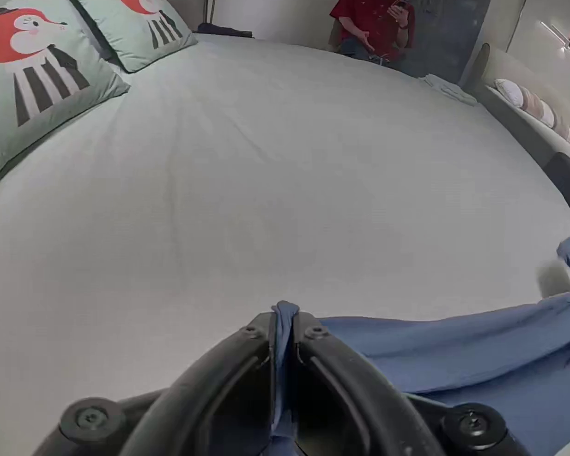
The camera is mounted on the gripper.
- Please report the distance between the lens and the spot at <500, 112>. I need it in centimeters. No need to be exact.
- It's 174 centimeters away.
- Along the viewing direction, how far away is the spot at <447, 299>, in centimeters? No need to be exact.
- Somewhere near 28 centimeters.
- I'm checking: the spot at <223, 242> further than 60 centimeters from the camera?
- Nope.
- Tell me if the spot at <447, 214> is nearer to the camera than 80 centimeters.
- Yep.
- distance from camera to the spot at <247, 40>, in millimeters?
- Somewhere near 945 millimeters.
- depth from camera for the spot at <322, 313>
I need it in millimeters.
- I'd say 251 millimeters.
